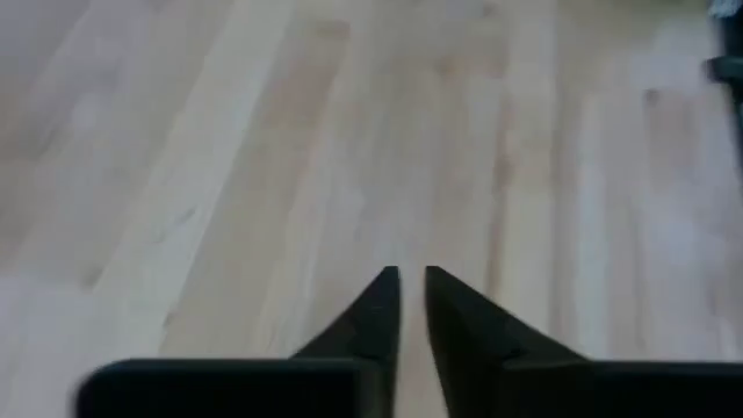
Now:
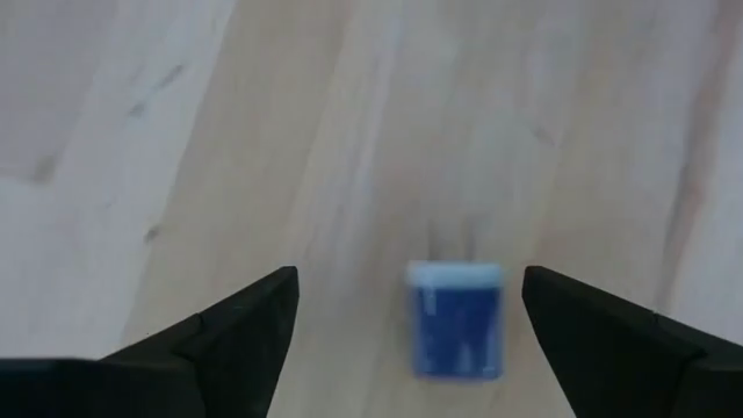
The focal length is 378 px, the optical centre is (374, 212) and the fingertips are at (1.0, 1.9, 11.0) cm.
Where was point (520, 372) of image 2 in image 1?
[409, 408]
